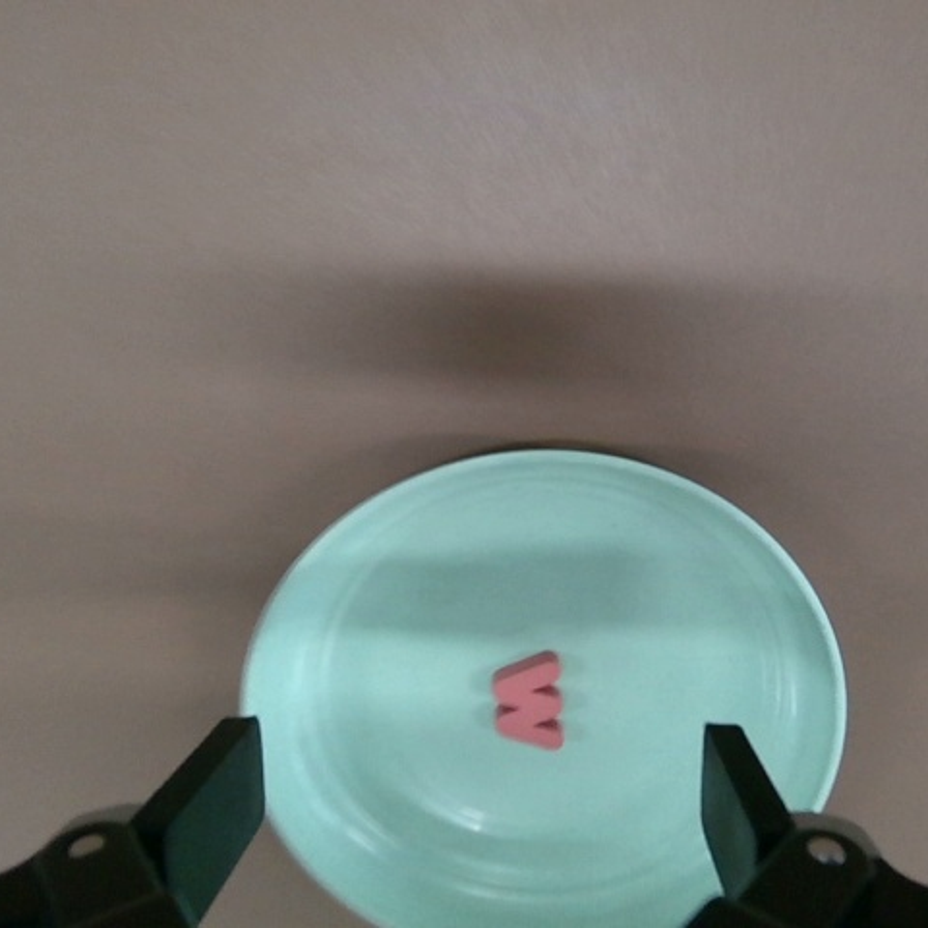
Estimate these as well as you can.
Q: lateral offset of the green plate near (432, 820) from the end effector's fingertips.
left: 2.8 cm
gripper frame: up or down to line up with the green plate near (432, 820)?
down
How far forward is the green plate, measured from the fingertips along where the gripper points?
10.6 cm
